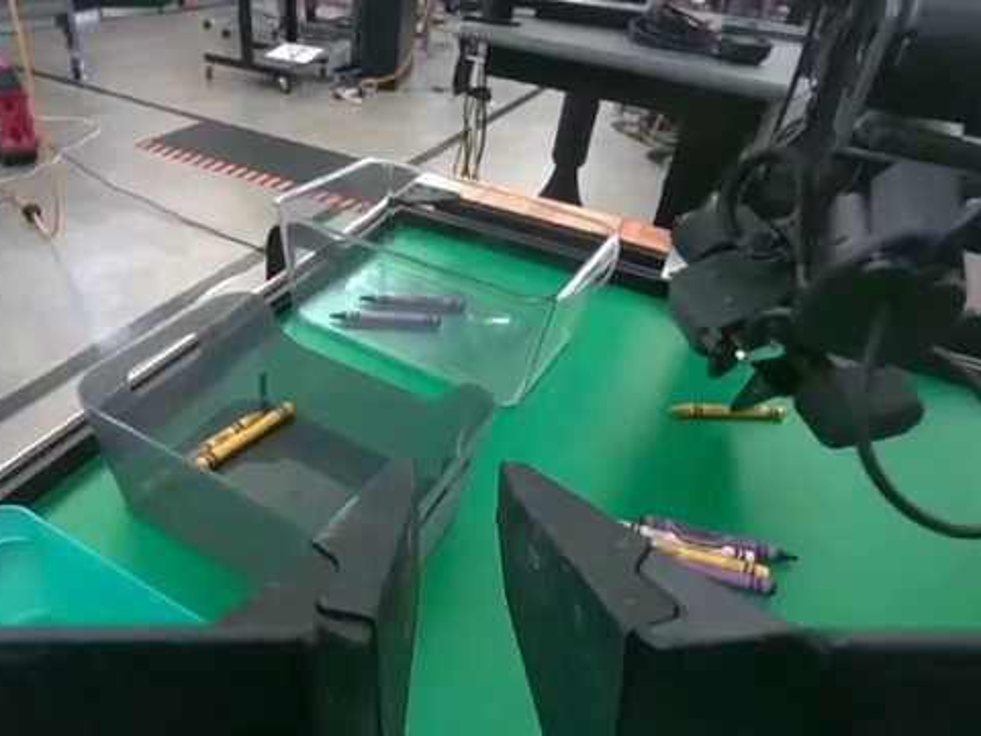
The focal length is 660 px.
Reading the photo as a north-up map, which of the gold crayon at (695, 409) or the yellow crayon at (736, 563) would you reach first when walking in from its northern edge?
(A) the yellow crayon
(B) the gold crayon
B
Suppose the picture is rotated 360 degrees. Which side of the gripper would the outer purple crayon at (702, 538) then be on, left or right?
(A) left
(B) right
B
